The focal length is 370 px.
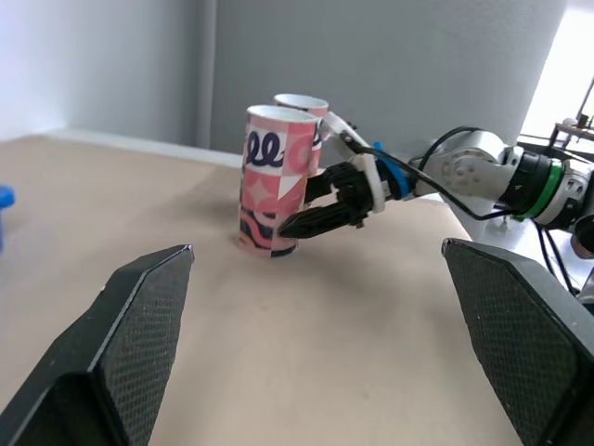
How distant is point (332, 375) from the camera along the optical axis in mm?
253

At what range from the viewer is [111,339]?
60 mm

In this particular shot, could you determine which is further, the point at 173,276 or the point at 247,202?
the point at 247,202

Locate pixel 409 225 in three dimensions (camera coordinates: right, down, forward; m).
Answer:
(0.158, 0.003, 0.510)

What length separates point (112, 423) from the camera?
6.0 centimetres

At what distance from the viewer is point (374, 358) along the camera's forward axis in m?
0.272

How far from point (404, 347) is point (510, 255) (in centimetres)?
23.1

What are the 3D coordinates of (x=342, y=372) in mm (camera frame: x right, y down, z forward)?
(33, 105, 256)

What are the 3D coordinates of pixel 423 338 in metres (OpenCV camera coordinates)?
(0.104, 0.095, 0.299)

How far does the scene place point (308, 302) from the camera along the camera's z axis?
32.4cm

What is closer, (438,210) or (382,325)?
(382,325)

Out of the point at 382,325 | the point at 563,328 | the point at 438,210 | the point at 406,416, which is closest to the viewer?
the point at 563,328

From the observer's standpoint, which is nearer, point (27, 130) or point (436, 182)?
point (436, 182)

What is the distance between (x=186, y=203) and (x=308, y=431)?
341 millimetres

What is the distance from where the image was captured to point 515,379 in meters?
0.070

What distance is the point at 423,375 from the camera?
262 mm

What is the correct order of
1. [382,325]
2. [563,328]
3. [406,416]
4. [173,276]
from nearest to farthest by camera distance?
[563,328] < [173,276] < [406,416] < [382,325]

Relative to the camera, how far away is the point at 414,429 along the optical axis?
0.222m

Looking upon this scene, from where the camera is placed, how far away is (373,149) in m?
0.367

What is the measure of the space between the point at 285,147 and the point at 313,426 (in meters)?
0.228

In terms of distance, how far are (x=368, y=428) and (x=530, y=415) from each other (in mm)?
178

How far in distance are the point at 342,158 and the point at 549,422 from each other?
343mm

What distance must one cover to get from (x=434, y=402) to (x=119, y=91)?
0.882m
